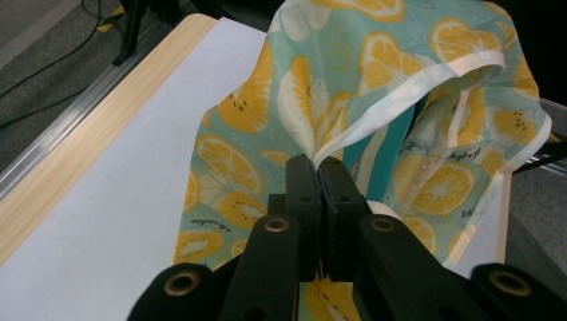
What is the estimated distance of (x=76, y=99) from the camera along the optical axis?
1100 millimetres

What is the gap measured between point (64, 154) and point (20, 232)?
0.104 m

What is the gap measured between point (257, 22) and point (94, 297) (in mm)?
1370

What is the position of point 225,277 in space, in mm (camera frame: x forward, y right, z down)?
(65, -13, 26)

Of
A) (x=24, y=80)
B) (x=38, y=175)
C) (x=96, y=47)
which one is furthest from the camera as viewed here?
(x=96, y=47)

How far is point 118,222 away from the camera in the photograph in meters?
0.331

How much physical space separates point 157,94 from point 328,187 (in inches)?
15.53

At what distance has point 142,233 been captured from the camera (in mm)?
328

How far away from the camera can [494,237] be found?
364 millimetres

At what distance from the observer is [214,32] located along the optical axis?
47.9 centimetres

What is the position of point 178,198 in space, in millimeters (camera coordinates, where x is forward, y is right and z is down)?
(350, -127, 46)

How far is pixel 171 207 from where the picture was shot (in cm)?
34.4

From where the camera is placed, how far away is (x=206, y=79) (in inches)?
17.04

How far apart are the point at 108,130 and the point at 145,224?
0.151 metres

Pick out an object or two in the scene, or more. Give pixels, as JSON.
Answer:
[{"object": "bag", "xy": [401, 86]}]

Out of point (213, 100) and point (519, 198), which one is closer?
point (213, 100)

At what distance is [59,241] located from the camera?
1.039ft

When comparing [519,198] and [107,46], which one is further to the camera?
[107,46]
